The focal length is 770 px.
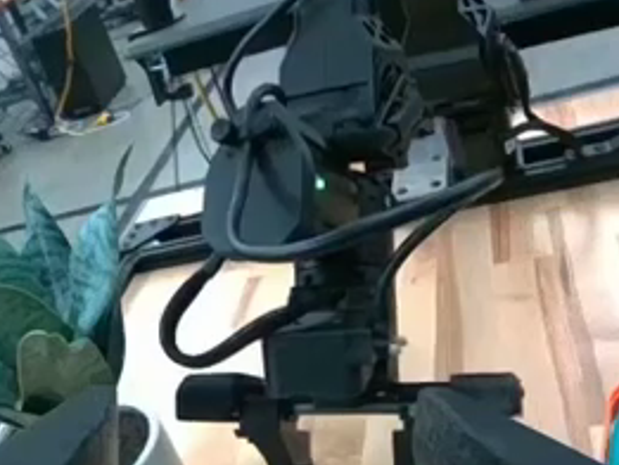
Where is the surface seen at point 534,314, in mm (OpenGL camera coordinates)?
(177, -67, -644)

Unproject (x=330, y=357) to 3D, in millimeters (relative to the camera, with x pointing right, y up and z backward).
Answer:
(9, -61, -376)

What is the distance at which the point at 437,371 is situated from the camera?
24.11 inches

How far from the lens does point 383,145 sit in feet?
1.331

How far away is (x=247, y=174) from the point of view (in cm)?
37.1

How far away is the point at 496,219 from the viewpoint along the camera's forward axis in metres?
0.794

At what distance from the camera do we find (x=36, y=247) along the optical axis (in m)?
0.475

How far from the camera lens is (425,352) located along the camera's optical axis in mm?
633

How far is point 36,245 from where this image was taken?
1.563 feet

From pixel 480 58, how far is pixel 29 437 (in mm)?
567

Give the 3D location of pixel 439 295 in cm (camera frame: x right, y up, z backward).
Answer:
(11.2, -5.7, -70.0)

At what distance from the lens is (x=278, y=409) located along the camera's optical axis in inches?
16.59

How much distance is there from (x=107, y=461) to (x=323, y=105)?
33.0 cm

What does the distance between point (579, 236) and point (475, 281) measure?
10.6 centimetres

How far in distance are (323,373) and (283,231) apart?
0.245 ft

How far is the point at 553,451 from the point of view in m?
0.086
